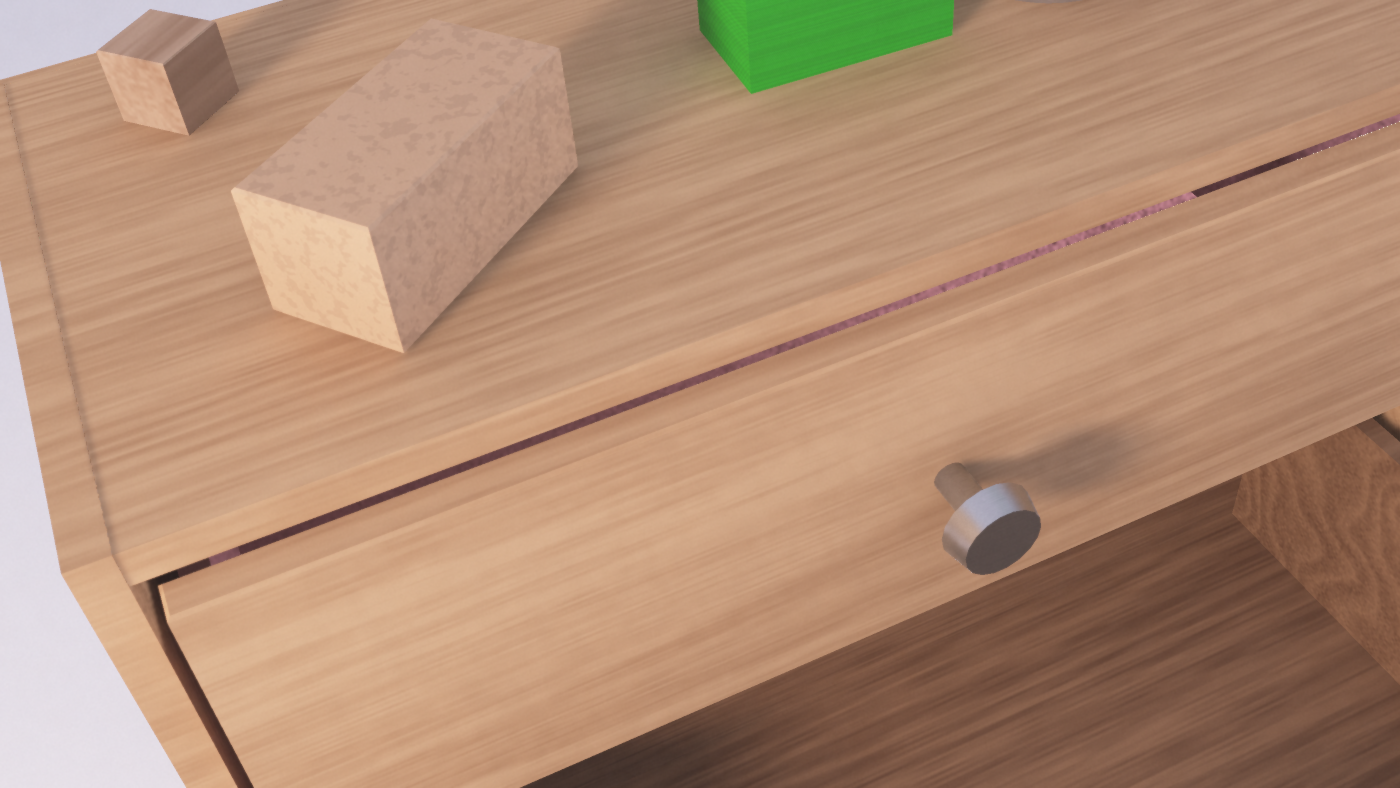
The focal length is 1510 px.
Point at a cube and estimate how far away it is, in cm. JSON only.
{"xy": [168, 71], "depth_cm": 43.5}
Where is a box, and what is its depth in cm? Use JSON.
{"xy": [410, 182], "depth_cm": 35.8}
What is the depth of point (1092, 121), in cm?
42.2
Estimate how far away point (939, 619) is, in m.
0.61
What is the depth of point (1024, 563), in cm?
47.7
